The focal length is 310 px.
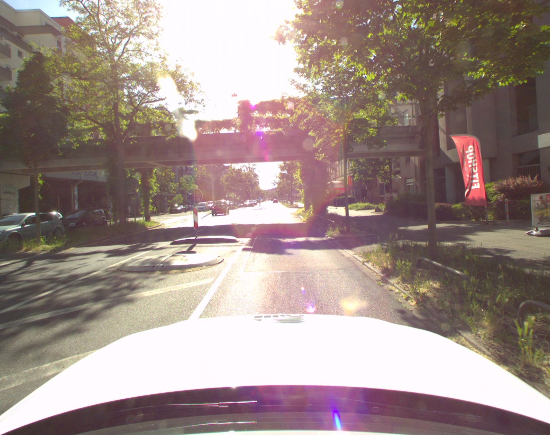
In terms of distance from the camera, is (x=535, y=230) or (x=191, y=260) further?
(x=535, y=230)

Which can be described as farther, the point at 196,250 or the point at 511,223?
the point at 511,223

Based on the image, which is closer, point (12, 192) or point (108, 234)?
point (108, 234)

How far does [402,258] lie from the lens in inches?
248

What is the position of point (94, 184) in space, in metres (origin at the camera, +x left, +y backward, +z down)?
(25.36, -43.60, -4.56)

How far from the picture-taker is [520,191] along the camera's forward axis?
12.4m

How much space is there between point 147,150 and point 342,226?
1502cm

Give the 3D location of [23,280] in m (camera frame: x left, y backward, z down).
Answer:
(5.49, -6.92, 1.34)

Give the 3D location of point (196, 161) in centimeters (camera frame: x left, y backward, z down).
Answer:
(665, -2595, -466)

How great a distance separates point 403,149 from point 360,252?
56.0 ft

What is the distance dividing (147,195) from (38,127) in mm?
15910

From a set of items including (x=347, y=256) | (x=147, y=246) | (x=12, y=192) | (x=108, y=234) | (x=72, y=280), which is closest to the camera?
(x=72, y=280)

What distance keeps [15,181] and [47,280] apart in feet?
82.2

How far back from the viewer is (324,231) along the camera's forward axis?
43.0ft

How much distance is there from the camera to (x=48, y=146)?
11.8 m

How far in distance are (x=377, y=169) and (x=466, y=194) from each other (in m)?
25.6

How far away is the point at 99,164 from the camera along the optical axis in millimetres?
22509

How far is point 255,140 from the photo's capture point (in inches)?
846

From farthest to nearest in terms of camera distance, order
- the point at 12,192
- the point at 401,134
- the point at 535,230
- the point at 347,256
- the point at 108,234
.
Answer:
the point at 12,192 > the point at 401,134 > the point at 108,234 > the point at 535,230 > the point at 347,256

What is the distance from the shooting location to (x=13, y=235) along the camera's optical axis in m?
13.0

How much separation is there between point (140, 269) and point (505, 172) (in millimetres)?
16095

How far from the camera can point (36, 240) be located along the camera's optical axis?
1320 centimetres

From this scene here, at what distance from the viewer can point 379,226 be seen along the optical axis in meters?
13.7
